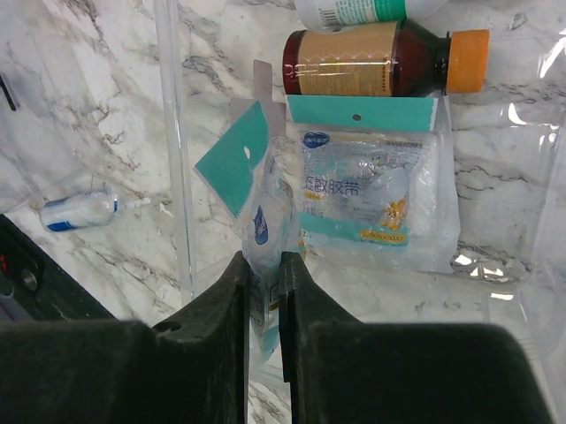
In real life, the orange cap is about 2.7 cm long.
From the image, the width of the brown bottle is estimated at 3.5 cm.
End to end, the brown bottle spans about 9.8 cm.
